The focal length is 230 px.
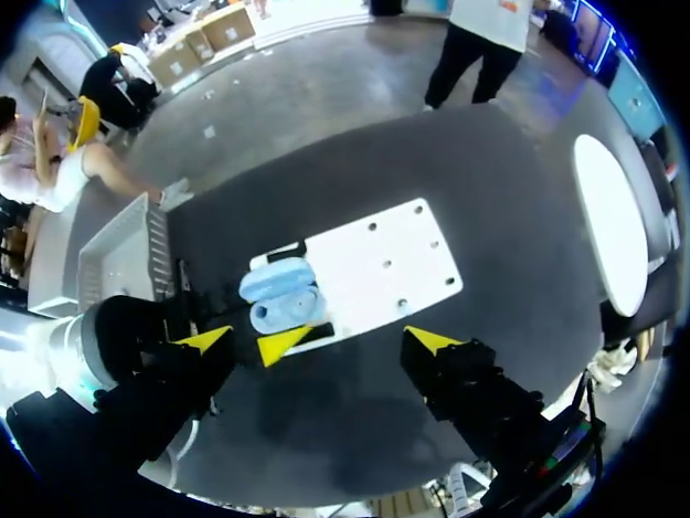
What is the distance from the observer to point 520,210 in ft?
1.110

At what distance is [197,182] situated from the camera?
1.268 metres

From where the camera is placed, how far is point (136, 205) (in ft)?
1.023

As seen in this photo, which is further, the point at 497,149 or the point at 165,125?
the point at 165,125

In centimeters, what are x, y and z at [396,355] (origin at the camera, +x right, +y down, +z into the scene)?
(7.5, 13.6, 30.7)

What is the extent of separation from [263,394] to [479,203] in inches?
18.47

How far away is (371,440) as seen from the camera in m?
0.276

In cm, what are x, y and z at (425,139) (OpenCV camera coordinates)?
(15.6, -22.3, 38.3)

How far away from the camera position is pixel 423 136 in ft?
1.262

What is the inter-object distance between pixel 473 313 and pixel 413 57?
218.9 centimetres

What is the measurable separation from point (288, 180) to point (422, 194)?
0.747ft

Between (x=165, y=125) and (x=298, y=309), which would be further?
(x=165, y=125)

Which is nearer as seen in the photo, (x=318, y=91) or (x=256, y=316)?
(x=256, y=316)

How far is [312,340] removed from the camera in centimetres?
29.8

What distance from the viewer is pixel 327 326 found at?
11.42 inches

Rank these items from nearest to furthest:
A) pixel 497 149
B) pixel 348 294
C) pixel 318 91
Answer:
pixel 348 294
pixel 497 149
pixel 318 91

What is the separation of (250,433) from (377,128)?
592mm

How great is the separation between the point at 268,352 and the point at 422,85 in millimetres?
1908

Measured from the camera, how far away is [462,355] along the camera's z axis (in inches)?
3.33

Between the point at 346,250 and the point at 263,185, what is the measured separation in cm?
19.3

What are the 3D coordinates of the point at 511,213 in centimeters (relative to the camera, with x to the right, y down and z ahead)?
(30.3, -7.7, 33.9)

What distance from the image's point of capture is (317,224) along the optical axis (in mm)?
359

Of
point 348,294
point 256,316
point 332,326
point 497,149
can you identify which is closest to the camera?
point 256,316
